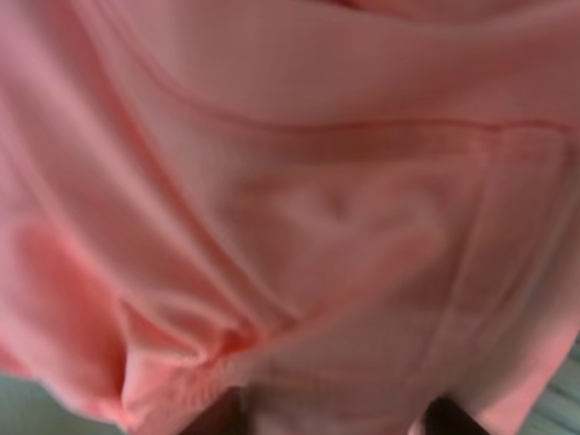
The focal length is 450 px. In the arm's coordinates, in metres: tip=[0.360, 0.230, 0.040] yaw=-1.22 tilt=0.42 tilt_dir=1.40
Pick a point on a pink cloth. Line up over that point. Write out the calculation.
Pink cloth: pixel (286, 196)
Spot straight below the gripper: (340, 397)
Gap right in the image ≈ -0.011 m
Gap up in the image ≈ 0.045 m
Image right, in the arm's axes = (cos(yaw), sin(yaw)) = (cos(-1.22), sin(-1.22)) = (0.344, -0.939)
Image up, in the arm's axes = (-sin(yaw), cos(yaw)) = (0.939, 0.344)
Move = gap right × image right + gap up × image up = -0.011 × (0.344, -0.939) + 0.045 × (0.939, 0.344) = (0.038, 0.026) m
Target = tip + move = (0.360, 0.230) + (0.038, 0.026) = (0.398, 0.256) m
Distance to move = √(0.038² + 0.026²) = 0.046 m
Already lined up (within 0.02 m)? 0.046 ≥ 0.02, so no
